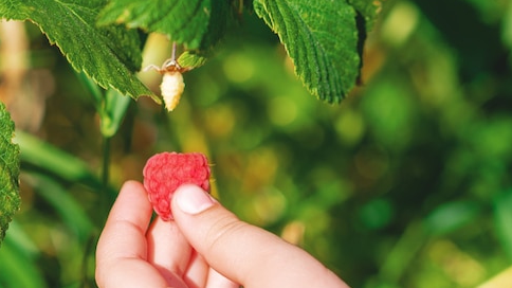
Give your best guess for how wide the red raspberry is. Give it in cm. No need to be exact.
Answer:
2
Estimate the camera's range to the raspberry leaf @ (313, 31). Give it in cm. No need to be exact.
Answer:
33
